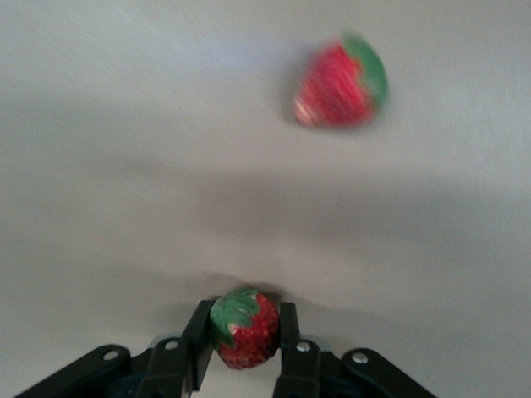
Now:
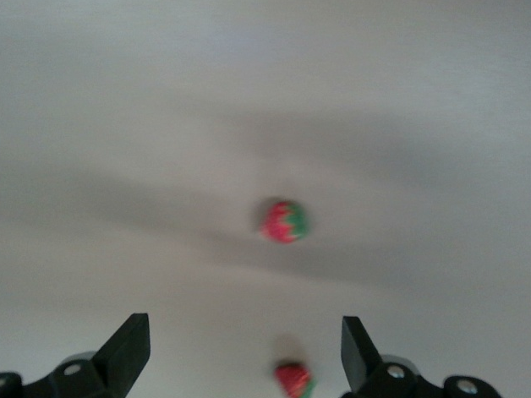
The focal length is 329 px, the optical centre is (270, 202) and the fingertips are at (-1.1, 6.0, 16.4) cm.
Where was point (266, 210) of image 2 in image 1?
[306, 66]
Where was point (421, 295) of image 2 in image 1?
out of view
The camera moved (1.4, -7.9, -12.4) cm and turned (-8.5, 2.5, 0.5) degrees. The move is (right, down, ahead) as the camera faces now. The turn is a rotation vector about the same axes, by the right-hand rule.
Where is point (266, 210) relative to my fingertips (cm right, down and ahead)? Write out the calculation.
Same point in image 1: (306, 66)
Lens distortion: small
Without the rotation = (306, 66) rotated by (8.5, -2.5, -0.5) degrees = (292, 5)
Shift in y = 5 - 210 = -205 px
Pixels from centre = 5 - 202 = -197 px
Depth = (focal length * move down - pixels from centre * move ahead) / shift = (329 * (-7.9) - (-197) * (-12.4)) / (-205) = (-2599.1 - 2442.8) / (-205) = -5041.9 / (-205) = 24.6 cm
Right of the camera = (x - centre x) * depth / focal length = (266 - 270) * 24.6 / 329 = -0.3 cm
Down from the camera = (y - centre y) * depth / focal length = (210 - 202) * 24.6 / 329 = 0.6 cm
From the fingertips = (right, down, depth) - fingertips = (-0.3, 0.6, 24.6) - (-1.1, 6.0, 16.4) = (0.8, -5.4, 8.2) cm
Between the fingers? no
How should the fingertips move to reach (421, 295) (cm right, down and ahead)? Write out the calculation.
Same point in image 1: out of view, so can't triangulate
Depth by eye ≈ 28.6 cm
Right of the camera ≈ 13.3 cm
Down from the camera ≈ 8.2 cm
From the fingertips = (right, down, depth) - fingertips = (13.3, 8.2, 28.6) - (-1.1, 6.0, 16.4) = (14.4, 2.2, 12.2) cm
Between the fingers? no
